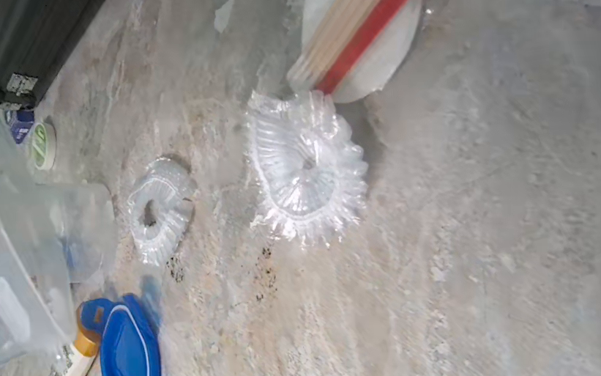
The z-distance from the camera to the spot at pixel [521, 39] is 189 millimetres.
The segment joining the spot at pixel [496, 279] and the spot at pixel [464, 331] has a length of 20 millimetres.
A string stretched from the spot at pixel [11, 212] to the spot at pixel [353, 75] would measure 153 millimetres.
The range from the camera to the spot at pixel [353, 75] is 228 millimetres.
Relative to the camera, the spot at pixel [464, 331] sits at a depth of 188 millimetres.
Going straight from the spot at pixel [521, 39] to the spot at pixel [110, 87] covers 300 millimetres.
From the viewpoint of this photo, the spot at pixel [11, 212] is 121 millimetres away.
